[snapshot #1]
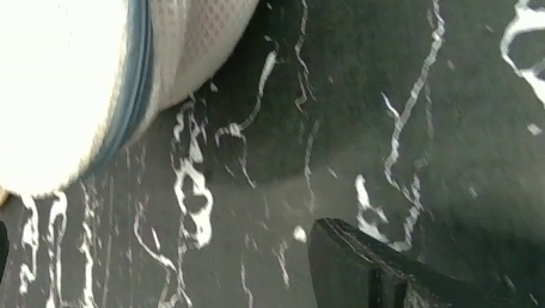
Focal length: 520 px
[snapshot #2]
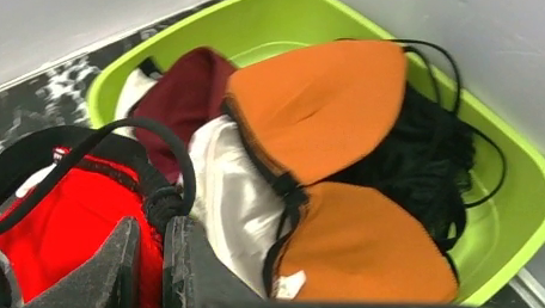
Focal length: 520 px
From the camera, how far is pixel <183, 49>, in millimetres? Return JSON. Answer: {"value_mm": 517}
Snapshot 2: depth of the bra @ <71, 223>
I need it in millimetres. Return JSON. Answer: {"value_mm": 163}
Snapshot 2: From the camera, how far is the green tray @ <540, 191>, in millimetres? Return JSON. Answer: {"value_mm": 427}
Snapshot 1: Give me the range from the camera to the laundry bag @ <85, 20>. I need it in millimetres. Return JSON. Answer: {"value_mm": 165}
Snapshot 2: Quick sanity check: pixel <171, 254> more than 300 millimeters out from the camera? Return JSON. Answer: {"value": false}
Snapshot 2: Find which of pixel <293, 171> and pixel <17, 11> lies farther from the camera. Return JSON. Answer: {"value": "pixel <17, 11>"}
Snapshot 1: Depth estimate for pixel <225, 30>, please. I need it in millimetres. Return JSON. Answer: {"value_mm": 212}
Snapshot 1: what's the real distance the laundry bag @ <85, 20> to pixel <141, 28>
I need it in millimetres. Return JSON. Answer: {"value_mm": 25}
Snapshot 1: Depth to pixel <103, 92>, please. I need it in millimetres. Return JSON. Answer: {"value_mm": 163}
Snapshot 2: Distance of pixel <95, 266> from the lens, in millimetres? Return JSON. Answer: {"value_mm": 97}
